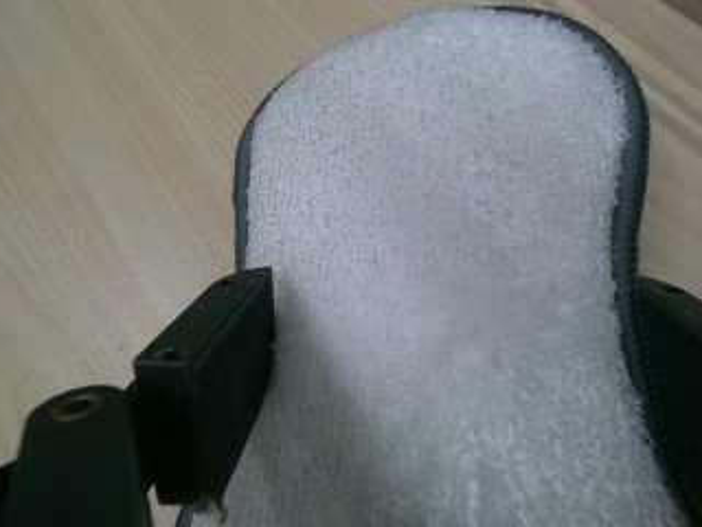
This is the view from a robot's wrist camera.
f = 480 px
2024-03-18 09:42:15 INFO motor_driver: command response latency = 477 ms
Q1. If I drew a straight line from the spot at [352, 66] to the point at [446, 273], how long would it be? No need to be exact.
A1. Roughly 6 centimeters.

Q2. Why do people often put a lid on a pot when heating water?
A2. A lid traps heat, so the water boils faster and uses less energy.

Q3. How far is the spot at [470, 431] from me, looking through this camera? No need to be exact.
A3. Roughly 8 centimeters.

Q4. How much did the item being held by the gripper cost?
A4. I can't tell its price from the photo.

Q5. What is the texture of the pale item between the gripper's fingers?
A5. It looks soft and fuzzy, with short fibers like terry cloth.

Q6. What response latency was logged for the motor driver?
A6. 477 ms

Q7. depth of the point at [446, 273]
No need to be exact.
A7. Roughly 9 centimeters.

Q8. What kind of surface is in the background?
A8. A light wood-grain surface

